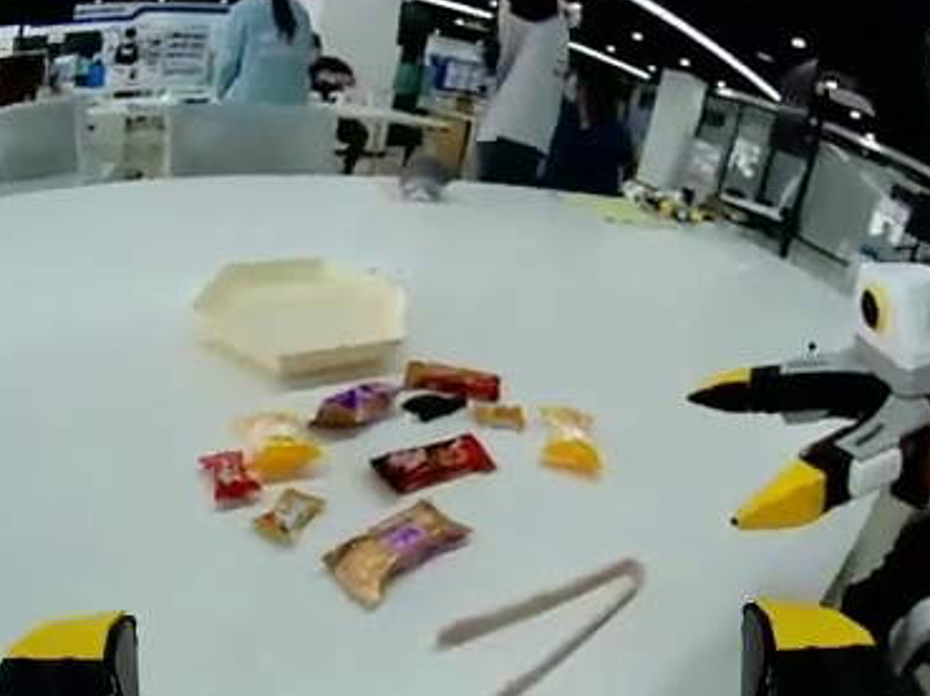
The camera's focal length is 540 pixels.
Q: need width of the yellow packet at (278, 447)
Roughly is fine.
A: 4 cm
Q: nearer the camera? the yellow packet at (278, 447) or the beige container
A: The yellow packet
